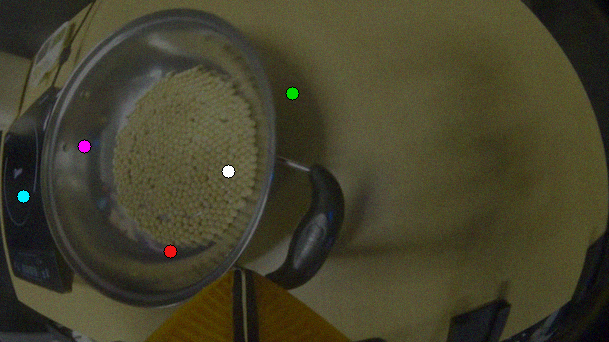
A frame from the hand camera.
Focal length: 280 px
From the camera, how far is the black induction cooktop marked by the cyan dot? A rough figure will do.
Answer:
10in
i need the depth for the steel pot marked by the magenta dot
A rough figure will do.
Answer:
9in
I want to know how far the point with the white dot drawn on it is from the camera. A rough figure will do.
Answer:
9in
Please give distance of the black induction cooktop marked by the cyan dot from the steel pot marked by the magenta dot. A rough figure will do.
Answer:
8in
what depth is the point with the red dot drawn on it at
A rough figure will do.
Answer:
9in
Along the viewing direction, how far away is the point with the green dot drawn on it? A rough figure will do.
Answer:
9in
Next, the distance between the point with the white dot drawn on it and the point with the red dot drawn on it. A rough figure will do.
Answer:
4in
